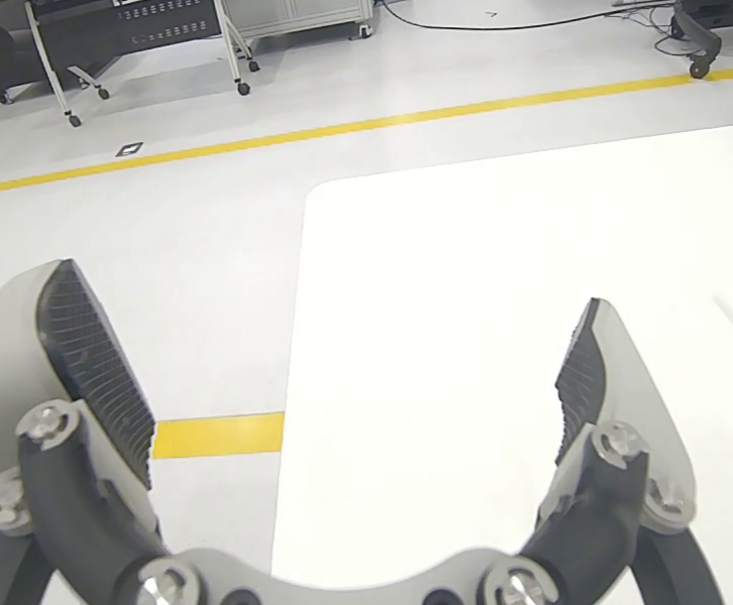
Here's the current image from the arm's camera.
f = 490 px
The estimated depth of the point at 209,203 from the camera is 199.5 cm.
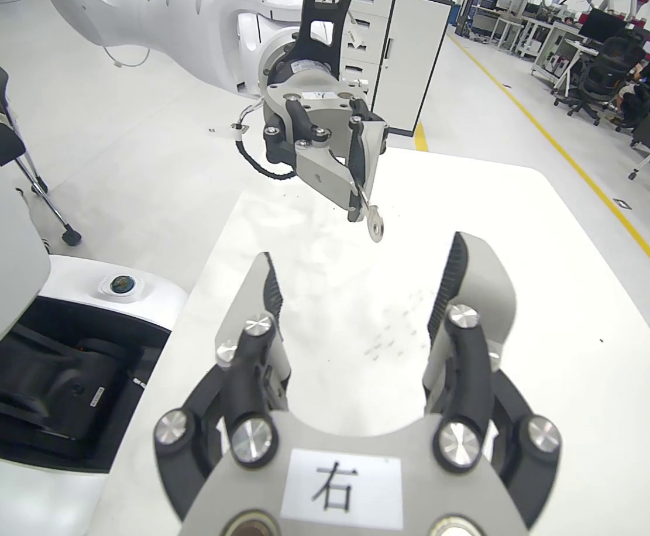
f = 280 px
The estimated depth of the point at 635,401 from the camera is 26.0 cm.
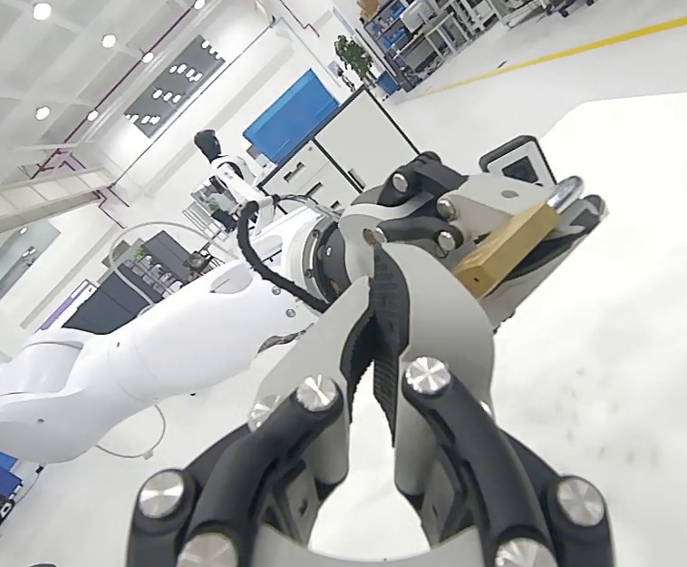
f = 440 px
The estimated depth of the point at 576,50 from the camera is 320.4 cm.
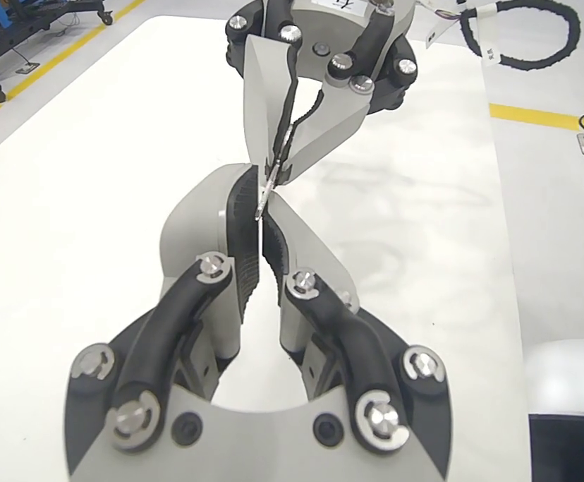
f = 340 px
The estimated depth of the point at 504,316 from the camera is 28.7 cm.
